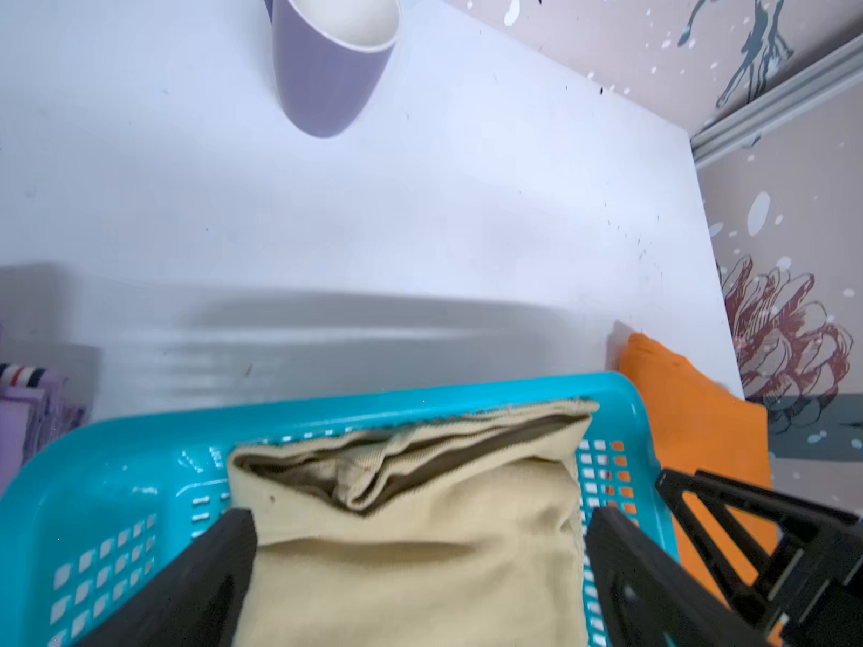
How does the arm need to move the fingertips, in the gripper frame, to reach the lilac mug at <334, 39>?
56 mm left / 131 mm up / 212 mm forward

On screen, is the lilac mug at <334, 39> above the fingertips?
yes

